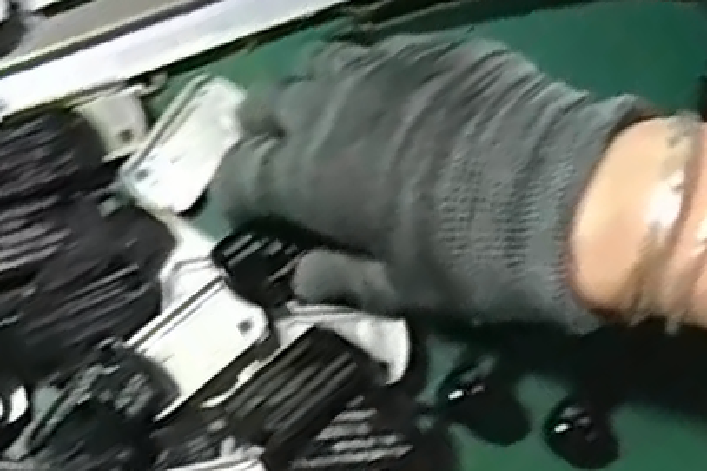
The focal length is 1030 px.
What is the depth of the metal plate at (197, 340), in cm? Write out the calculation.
Opposite edges: (157, 416), (267, 328)
Real span: about 4.8 cm
Apparent span = sqrt((267 - 157)^2 + (416 - 328)^2) = 141 px
Depth = focal length * real span / apparent span = 1030 * 4.8 / 141 = 35.1 cm
